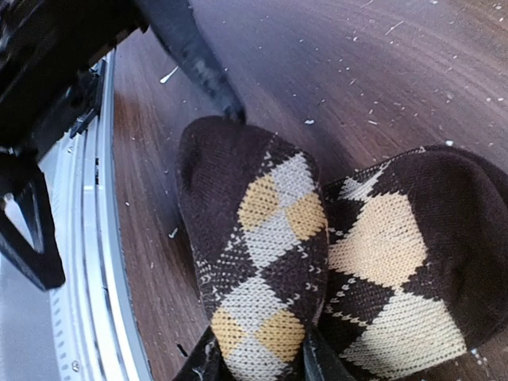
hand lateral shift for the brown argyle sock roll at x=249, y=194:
0.004 m to the left.
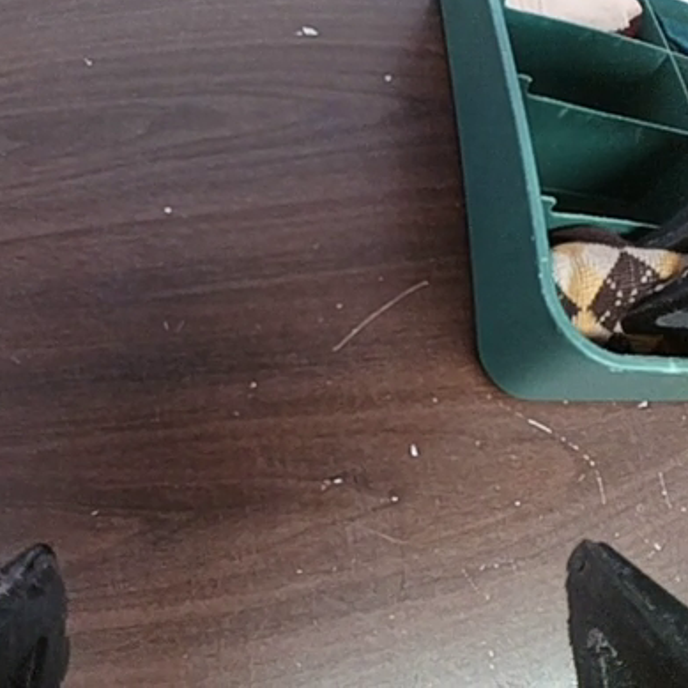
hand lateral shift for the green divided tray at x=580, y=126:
0.120 m to the right.
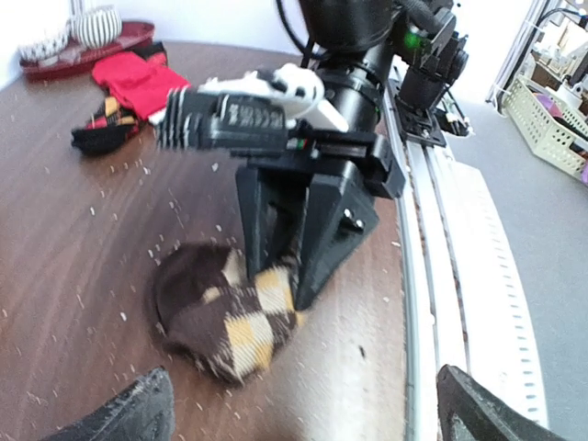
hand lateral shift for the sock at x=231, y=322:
0.036 m to the left.
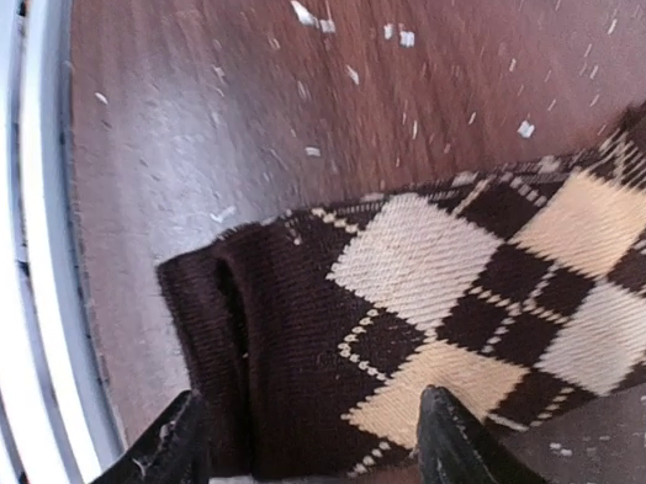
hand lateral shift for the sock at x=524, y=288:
0.061 m to the right.
